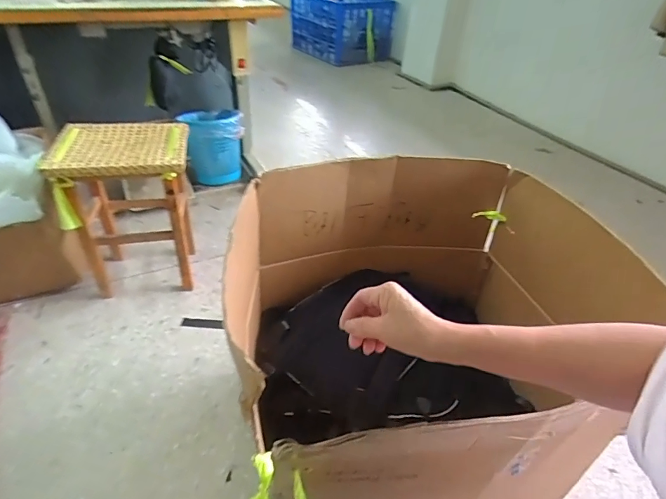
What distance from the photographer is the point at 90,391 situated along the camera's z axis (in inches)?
42.95

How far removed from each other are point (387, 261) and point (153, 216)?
1120 millimetres

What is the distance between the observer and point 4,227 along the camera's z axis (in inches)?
45.05

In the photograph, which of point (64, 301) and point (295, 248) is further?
point (64, 301)

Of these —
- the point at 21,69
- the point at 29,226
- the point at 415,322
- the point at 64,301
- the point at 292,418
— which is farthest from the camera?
the point at 21,69

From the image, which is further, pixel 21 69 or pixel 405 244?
pixel 21 69

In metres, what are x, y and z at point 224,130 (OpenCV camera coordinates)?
(-0.473, -0.525, 1.807)

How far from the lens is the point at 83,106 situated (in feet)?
6.632

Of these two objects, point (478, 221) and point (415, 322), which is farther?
point (478, 221)

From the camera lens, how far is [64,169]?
1.038 meters

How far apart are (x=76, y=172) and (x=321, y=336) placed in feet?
2.445

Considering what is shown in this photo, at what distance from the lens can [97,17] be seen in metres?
1.276

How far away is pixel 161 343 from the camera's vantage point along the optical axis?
4.070 ft

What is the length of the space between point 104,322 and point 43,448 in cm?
41.8

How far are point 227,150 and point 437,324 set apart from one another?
166.1 centimetres

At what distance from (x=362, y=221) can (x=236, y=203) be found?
1.032 meters

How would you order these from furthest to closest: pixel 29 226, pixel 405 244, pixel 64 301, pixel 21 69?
pixel 21 69 > pixel 64 301 > pixel 29 226 > pixel 405 244

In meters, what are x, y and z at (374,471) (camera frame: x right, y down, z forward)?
(0.051, 0.271, 0.502)

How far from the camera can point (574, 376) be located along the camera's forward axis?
0.371 meters

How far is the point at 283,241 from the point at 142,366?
0.600 metres

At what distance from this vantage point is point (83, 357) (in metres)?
1.177

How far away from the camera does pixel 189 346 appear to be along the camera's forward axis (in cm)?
124.2

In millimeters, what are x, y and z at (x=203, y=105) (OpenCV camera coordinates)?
(-618, -688, 1964)
